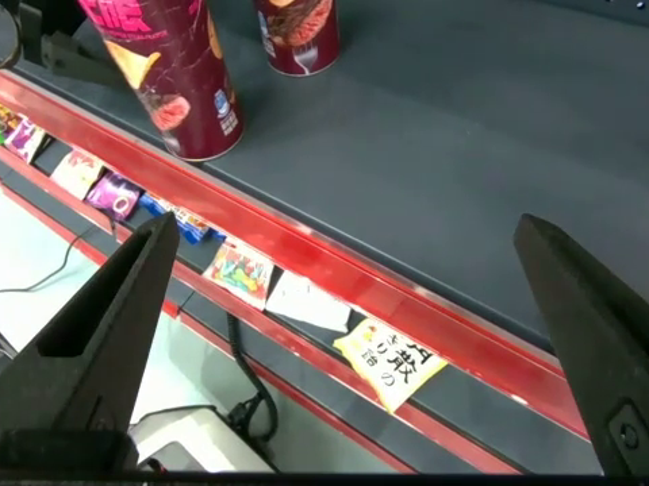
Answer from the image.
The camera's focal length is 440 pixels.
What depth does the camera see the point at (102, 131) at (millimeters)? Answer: About 375 millimeters.
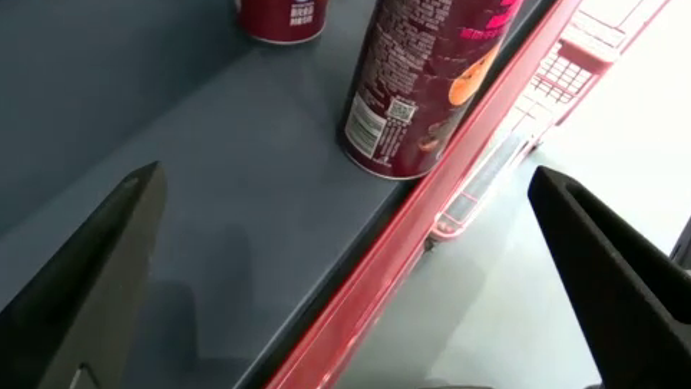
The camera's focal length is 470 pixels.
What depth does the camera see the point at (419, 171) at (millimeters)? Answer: About 283 millimeters.
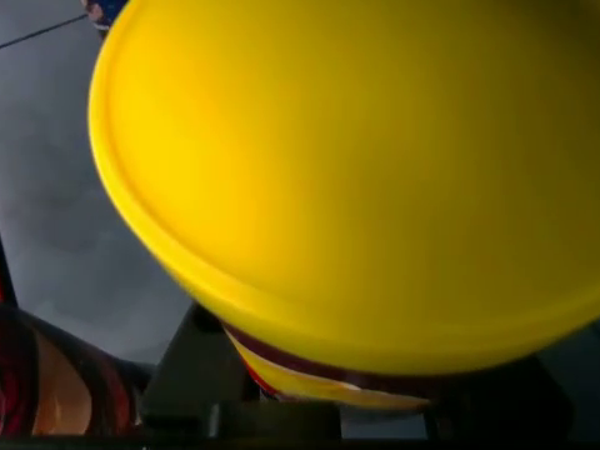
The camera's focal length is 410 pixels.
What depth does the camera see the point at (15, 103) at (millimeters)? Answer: About 347 millimeters.
